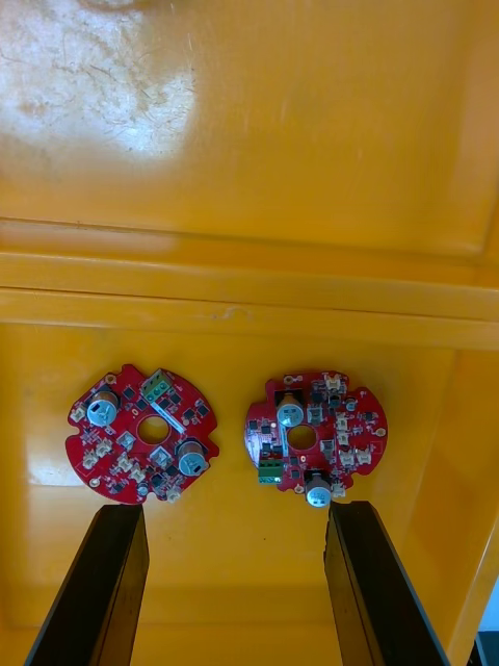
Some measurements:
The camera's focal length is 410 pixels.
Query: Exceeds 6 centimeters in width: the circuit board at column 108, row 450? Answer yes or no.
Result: yes
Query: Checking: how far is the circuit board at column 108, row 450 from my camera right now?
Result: Around 251 millimeters.
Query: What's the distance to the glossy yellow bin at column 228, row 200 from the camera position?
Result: About 223 millimeters.
